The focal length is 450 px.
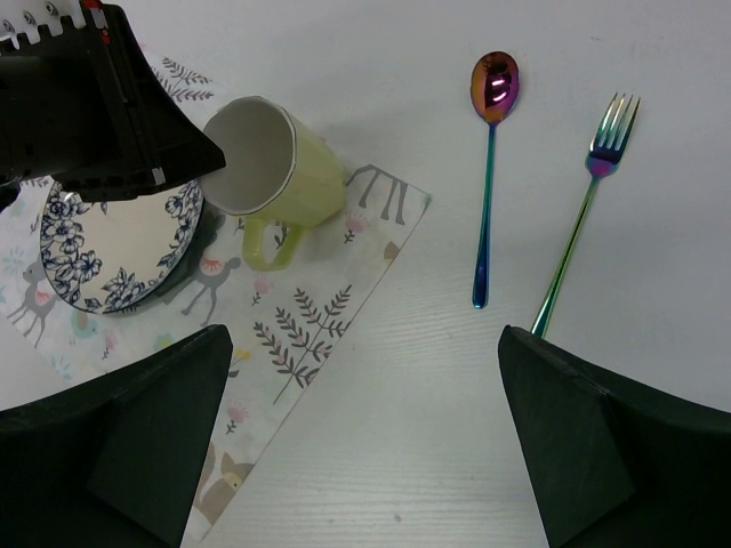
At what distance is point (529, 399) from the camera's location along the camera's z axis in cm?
12.0

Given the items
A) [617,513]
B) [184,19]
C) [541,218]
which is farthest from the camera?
[184,19]

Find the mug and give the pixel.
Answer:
(280,166)

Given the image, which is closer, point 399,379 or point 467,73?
point 399,379

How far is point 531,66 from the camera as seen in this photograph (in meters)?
0.371

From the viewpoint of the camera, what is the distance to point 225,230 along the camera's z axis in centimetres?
43.0

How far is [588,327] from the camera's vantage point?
1.036ft

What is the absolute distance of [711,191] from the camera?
0.309 metres

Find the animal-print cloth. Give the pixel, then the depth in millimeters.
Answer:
(310, 331), 382 millimeters

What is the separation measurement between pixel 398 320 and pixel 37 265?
0.426 meters

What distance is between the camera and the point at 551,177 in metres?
0.346

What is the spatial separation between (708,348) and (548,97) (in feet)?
0.712

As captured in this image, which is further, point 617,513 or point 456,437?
point 456,437

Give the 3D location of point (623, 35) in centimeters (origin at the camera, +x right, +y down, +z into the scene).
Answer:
(20.7, -18.7, 35.2)

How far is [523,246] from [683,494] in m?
0.296

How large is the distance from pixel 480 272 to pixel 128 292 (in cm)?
33.5

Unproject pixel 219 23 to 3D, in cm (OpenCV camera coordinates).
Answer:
(-15.9, -27.9, 49.9)

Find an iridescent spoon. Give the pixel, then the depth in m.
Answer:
[490,171], 0.362 m

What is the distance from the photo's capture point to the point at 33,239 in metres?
0.516

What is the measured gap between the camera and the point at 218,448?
1.263 feet
